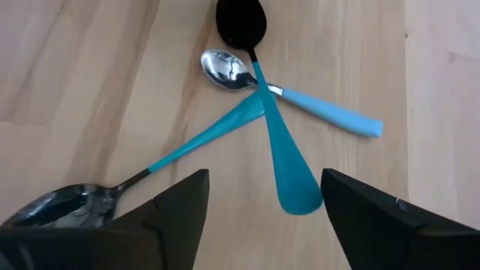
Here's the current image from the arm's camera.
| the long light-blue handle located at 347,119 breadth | 1.5cm |
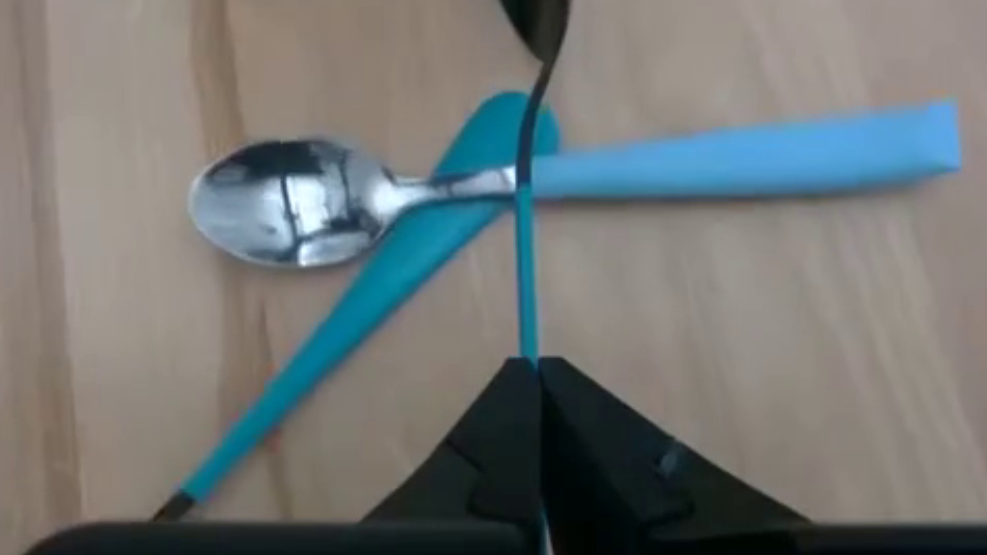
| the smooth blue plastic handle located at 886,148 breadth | 1.4cm |
